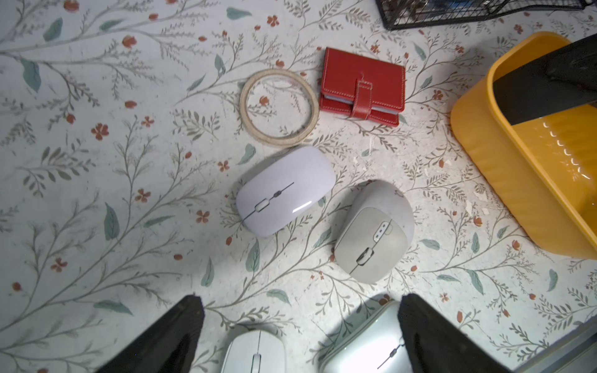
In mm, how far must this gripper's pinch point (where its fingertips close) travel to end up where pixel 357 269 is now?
130

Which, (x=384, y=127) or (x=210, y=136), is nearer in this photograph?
(x=210, y=136)

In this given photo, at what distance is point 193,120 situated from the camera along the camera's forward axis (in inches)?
9.20

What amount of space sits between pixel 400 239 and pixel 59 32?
0.42 metres

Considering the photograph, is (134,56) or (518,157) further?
(134,56)

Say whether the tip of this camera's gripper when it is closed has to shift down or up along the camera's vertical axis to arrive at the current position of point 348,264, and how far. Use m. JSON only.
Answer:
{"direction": "down", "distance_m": 0.023}

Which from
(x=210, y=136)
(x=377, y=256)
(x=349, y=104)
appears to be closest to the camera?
(x=377, y=256)

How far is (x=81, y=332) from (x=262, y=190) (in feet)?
0.64

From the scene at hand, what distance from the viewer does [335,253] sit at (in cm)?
21.2

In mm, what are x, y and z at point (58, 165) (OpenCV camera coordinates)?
(-237, -19, 206)

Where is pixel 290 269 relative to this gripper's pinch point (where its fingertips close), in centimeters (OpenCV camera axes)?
(-0.8, 3.2, 12.3)

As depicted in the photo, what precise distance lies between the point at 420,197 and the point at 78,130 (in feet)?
1.26

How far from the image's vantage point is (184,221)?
212 mm

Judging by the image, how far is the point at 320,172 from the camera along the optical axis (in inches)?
8.84

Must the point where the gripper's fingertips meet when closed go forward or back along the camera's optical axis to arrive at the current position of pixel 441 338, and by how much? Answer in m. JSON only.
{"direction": "back", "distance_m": 0.028}

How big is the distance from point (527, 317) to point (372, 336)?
20.4cm

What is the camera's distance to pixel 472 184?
0.27 m

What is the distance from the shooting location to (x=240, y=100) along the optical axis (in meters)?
0.23

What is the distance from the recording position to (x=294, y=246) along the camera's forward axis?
223 mm

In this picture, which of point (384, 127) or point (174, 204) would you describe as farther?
point (384, 127)

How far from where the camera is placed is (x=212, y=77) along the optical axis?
24.7 cm

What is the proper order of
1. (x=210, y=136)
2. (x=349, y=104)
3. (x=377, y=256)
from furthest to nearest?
(x=349, y=104), (x=210, y=136), (x=377, y=256)

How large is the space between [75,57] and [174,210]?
197 millimetres

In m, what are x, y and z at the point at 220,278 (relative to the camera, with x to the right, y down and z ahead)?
(-0.076, 0.086, 0.207)

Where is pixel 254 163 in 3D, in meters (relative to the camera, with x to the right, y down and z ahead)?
(-0.049, -0.023, 0.234)

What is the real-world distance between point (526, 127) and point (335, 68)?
28.6cm

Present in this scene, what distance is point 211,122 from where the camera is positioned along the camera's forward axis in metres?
0.24
